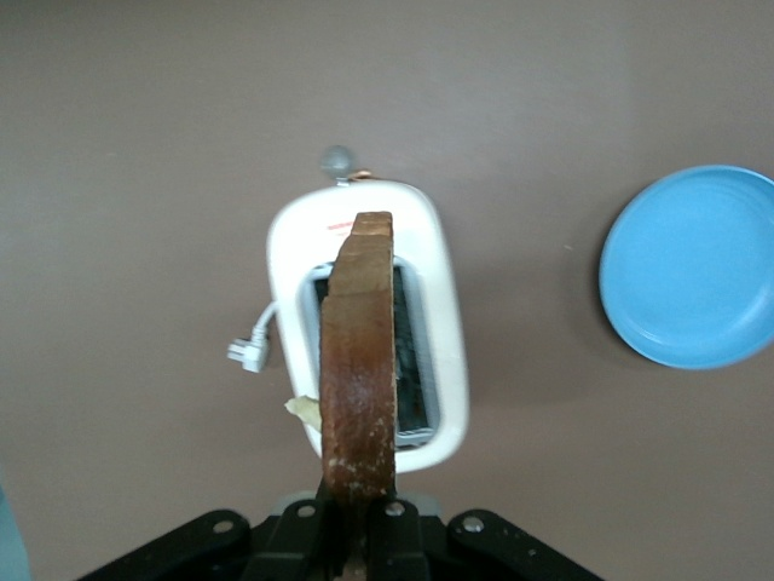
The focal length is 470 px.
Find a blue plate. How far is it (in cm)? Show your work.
Pixel: (695, 266)
Endpoints: (686, 170), (686, 368)
Apparent span = 368 - 170 = 198 px
True span: about 19.7 cm
Depth = focal length * true span / apparent span = 470 * 19.7 / 198 = 46.8 cm
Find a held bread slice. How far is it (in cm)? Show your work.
Pixel: (359, 363)
Endpoints: (319, 358), (393, 358)
Apparent span = 393 - 319 = 74 px
True span: about 2.0 cm
Depth = focal length * true span / apparent span = 470 * 2.0 / 74 = 12.7 cm
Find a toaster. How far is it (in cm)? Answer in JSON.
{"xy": [442, 328], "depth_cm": 33.7}
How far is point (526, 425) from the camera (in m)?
0.516
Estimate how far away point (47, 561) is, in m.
0.586
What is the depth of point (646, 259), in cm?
47.0
